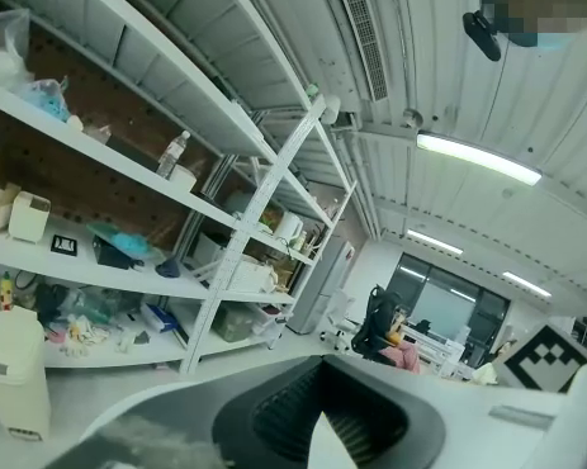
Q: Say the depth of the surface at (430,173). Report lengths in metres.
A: 2.21
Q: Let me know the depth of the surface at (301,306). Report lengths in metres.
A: 2.44
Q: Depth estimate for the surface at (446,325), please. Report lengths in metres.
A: 3.50
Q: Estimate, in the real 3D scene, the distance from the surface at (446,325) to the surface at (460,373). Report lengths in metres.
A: 1.24
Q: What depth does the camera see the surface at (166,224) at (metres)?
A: 1.26
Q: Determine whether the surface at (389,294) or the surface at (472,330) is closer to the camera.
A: surface at (389,294)
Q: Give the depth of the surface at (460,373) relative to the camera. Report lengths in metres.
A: 2.52
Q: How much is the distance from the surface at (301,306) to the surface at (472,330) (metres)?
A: 4.53
